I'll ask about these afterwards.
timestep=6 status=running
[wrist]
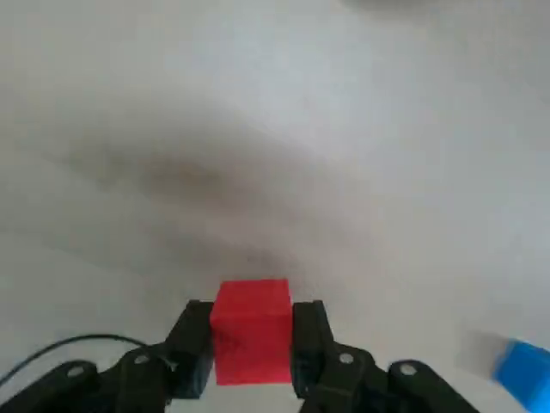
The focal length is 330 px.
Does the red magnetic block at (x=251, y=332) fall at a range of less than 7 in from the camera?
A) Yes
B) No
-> A)
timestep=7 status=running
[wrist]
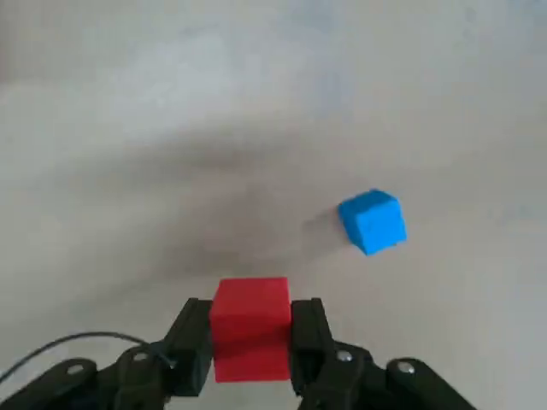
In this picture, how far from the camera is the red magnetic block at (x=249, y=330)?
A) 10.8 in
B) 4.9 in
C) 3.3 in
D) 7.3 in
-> B)
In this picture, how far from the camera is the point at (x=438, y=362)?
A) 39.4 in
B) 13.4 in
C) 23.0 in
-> B)
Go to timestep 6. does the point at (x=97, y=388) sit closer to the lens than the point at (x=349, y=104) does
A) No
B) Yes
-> B)
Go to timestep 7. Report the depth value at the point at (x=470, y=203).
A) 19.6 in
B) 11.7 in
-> B)
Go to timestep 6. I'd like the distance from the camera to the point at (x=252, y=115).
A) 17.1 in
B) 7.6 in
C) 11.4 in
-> B)
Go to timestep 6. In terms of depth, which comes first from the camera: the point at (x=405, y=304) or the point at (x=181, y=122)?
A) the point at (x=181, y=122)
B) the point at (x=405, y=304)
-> A)
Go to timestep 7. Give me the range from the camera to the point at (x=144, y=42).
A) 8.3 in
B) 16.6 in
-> A)
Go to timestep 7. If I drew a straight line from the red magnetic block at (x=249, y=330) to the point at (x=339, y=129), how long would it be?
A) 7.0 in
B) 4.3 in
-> A)
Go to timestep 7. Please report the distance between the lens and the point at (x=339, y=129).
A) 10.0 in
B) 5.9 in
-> A)
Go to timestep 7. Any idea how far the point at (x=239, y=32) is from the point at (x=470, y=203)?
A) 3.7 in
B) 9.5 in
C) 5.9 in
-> B)
